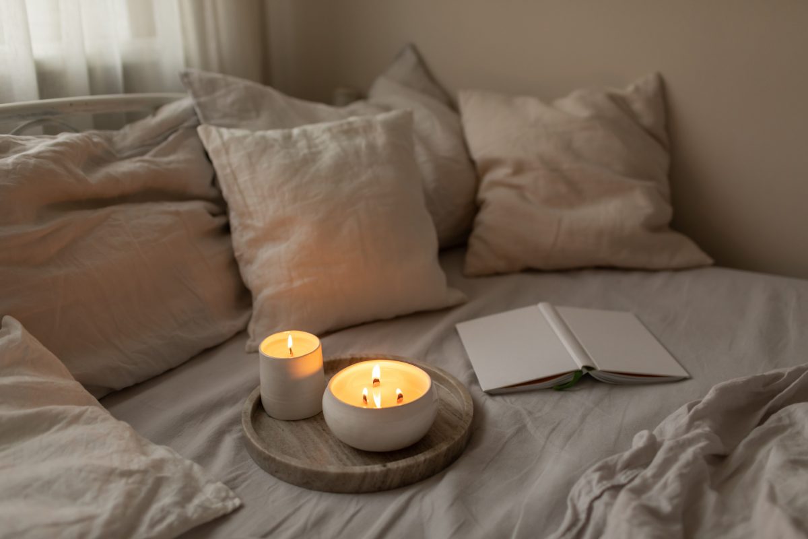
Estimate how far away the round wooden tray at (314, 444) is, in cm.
86.0
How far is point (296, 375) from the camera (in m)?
0.927
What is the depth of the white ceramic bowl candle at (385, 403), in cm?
85.2
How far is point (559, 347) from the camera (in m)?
1.134
